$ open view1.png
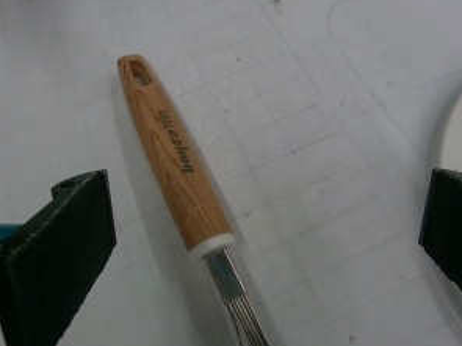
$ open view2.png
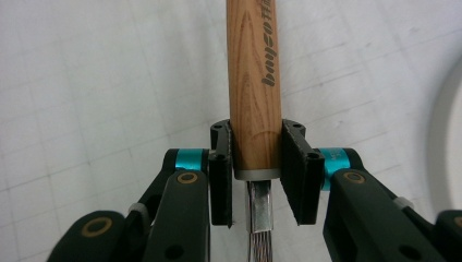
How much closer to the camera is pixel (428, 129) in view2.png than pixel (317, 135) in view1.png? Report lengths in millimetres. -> 44 millimeters.
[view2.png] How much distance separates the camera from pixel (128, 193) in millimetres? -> 133 millimeters.
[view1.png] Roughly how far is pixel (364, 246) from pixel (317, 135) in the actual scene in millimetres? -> 60 millimeters.
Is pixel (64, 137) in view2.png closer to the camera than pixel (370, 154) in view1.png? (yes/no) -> Yes.
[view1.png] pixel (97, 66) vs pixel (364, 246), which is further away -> Pixel (97, 66).
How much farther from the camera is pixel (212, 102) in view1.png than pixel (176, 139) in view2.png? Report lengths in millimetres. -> 53 millimeters.
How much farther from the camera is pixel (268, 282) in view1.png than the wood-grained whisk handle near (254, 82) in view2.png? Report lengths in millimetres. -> 72 millimeters.
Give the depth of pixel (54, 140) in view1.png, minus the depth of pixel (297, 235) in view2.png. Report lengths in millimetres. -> 60 millimeters.
